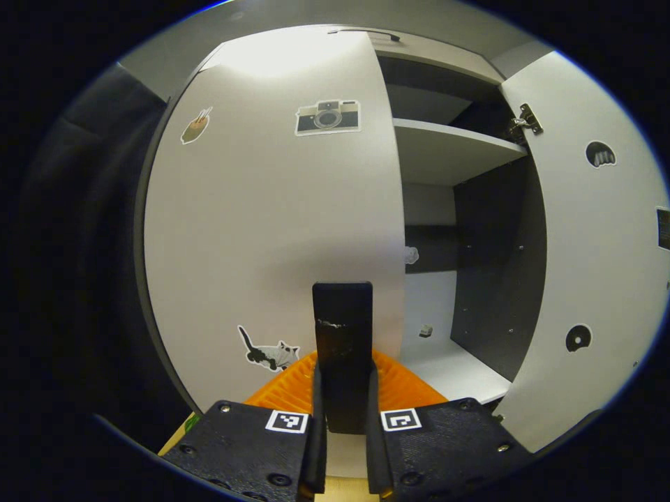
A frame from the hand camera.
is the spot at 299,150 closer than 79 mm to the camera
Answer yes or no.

no

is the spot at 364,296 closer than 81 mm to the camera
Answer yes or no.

no

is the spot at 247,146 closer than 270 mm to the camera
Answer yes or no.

yes

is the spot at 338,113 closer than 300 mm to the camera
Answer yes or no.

yes

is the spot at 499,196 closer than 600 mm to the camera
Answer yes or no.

yes

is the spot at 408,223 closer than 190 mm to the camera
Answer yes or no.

no

